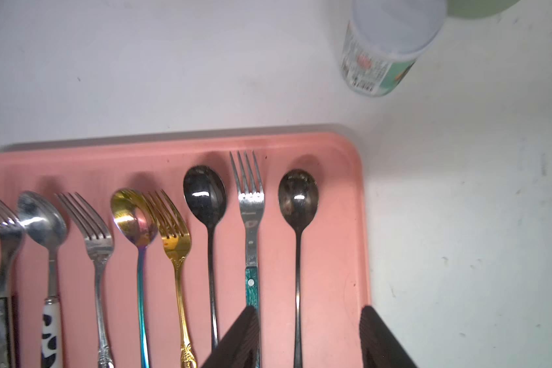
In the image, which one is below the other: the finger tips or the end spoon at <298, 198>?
The finger tips
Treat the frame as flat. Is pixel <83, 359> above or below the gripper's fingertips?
Below
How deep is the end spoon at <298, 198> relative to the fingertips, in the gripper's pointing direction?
10.9 cm
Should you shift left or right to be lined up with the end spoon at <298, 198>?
Left
